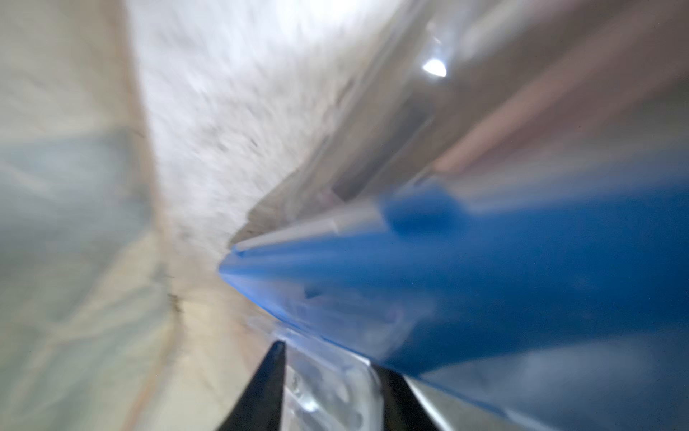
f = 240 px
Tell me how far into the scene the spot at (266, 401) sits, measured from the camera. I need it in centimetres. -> 6.6
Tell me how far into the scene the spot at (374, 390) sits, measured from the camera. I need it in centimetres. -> 8.1
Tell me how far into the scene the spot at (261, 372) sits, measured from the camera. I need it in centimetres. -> 7.4
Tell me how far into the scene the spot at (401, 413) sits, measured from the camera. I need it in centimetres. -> 6.1
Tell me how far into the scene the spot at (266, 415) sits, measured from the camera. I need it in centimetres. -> 6.5
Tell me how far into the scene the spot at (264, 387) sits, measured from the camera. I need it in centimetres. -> 6.9
